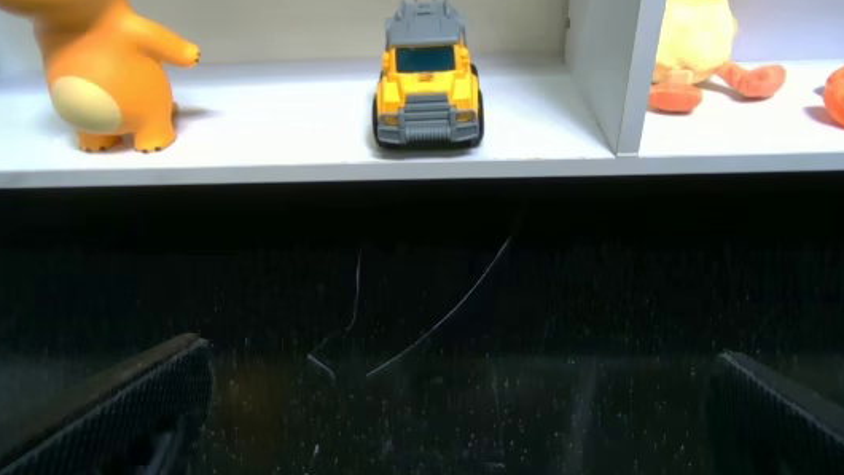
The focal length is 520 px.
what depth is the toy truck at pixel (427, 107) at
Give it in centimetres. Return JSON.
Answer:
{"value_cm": 27.6}
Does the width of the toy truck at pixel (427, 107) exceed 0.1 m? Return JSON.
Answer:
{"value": false}
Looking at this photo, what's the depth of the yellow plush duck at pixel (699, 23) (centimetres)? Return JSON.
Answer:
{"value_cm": 32.7}
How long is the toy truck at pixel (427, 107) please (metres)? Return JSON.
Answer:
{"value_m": 0.086}
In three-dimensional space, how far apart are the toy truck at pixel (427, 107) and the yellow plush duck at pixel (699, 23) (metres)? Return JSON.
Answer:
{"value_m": 0.193}
